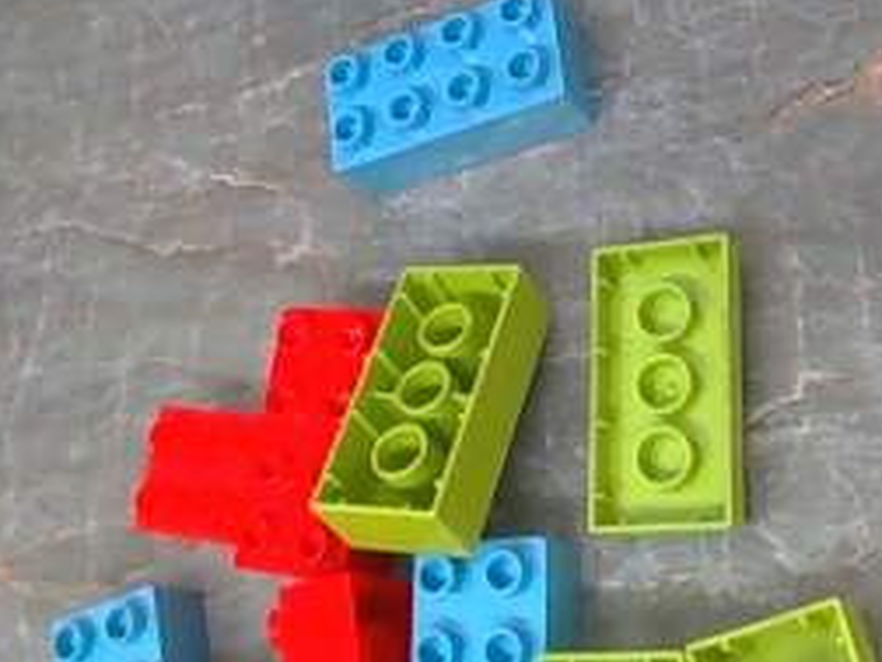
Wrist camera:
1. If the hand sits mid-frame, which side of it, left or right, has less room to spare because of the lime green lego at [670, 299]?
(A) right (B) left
(A) right
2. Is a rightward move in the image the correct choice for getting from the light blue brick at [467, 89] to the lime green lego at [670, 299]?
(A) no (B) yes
(B) yes
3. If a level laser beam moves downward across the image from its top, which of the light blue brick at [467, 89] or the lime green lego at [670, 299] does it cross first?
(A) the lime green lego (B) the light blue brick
(B) the light blue brick
